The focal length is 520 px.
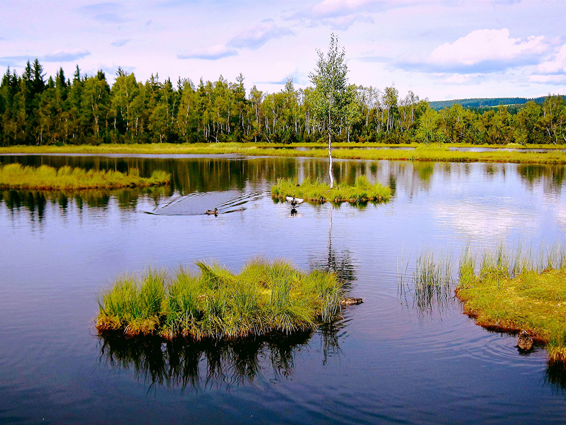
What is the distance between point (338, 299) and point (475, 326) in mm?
3735

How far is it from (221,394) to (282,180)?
34695 millimetres

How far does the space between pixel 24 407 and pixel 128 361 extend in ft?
8.04

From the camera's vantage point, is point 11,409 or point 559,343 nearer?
point 11,409

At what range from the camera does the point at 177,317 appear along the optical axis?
42.1 feet

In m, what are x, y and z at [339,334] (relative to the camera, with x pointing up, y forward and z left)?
(-3.10, 13.21, -1.44)

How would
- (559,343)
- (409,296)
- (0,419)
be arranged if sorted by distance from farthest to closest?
1. (409,296)
2. (559,343)
3. (0,419)

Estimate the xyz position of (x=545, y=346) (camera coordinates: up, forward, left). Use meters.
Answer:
(-3.20, 12.44, -6.29)

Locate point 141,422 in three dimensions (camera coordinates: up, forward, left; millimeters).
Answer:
(-3889, 9591, 2624)

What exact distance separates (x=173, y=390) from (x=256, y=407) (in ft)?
6.34

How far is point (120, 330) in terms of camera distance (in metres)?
13.1

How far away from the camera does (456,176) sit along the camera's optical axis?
191 feet

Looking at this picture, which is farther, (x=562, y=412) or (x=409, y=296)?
(x=409, y=296)

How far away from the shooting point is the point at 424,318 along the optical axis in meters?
14.2

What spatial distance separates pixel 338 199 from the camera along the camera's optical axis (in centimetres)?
3803

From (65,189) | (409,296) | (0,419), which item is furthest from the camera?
(65,189)

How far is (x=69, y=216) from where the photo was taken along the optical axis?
1241 inches

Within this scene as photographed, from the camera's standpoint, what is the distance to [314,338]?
13053mm

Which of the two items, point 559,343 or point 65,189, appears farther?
point 65,189

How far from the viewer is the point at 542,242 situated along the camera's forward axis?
2318cm

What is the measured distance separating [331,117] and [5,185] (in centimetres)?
2969

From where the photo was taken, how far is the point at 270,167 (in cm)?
6880

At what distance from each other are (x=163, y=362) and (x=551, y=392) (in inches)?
325
